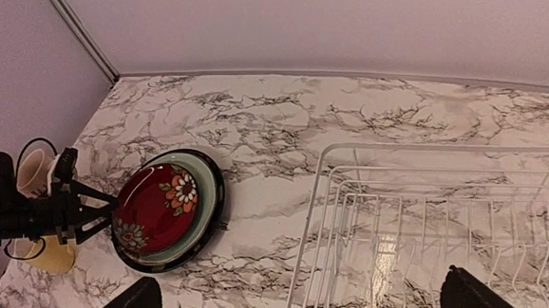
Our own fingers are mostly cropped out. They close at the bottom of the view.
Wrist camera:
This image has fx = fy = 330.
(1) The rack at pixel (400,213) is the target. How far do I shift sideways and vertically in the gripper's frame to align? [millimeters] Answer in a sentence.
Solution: The gripper should go 137 mm right and 184 mm down.
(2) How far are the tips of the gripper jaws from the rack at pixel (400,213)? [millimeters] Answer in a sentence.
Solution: The gap is 344 mm.
